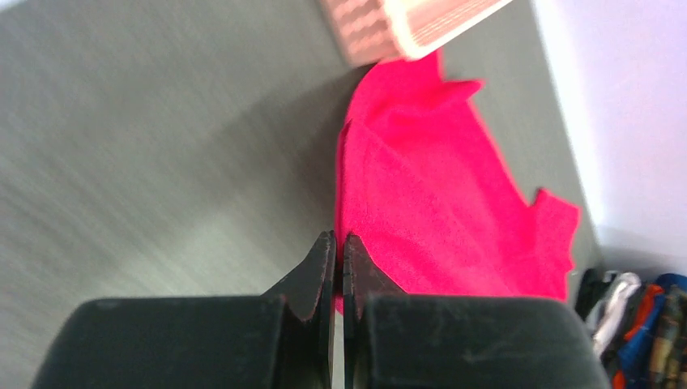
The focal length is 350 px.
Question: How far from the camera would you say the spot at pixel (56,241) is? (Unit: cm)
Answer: 20.2cm

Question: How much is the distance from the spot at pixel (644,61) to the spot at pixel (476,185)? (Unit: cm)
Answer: 30.4cm

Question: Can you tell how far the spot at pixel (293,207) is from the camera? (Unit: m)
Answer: 0.289m

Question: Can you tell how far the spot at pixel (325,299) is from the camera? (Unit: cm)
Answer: 8.1cm

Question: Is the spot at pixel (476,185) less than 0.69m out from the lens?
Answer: yes

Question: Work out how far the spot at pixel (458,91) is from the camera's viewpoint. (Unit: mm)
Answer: 369mm

